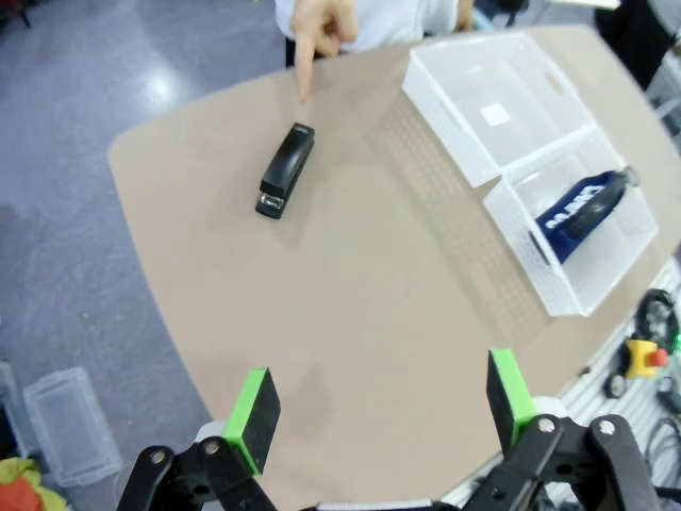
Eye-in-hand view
The scene depth at the spot at pixel (470, 257) is 49.2cm.
For the spot at pixel (265, 223) versus the spot at pixel (653, 327), closer to the camera is the spot at pixel (265, 223).
The depth of the stapler at (288, 169) is 41.1cm.
The scene depth at the spot at pixel (458, 248) is 49.2cm.
Comparing the spot at pixel (439, 477) and the spot at pixel (568, 138), the more distant object is the spot at pixel (568, 138).
The Euclidean distance from the spot at pixel (470, 257) to the stapler at (288, 169) measures 26.0cm.
The distance from the camera to the spot at pixel (377, 379) is 42.5cm.
